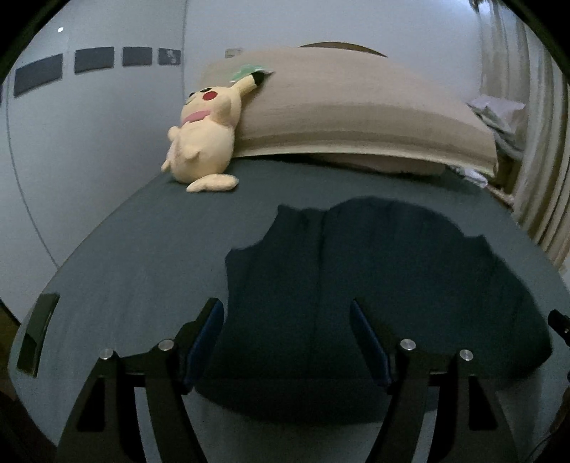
distance camera to the yellow plush toy: 0.460m
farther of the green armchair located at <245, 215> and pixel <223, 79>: green armchair not found
pixel <265, 227> → pixel <214, 381> length: 0.281m
pixel of the tan cushion: <356, 107>
pixel <426, 92> z distance from camera: 0.492m
